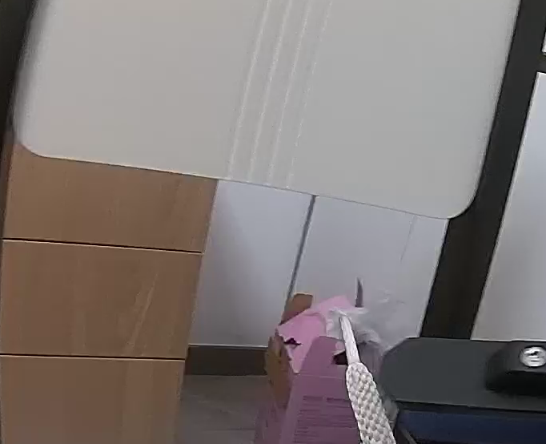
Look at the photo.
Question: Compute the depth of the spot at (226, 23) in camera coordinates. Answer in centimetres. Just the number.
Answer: 33.4

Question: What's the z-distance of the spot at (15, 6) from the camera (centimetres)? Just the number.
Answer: 29.6

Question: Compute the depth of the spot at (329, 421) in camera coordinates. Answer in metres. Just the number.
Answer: 0.877

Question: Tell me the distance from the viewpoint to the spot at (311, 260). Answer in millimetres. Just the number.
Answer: 1216

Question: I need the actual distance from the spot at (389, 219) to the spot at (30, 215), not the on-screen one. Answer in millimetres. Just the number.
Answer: 561

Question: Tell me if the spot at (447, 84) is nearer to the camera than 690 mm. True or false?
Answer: true

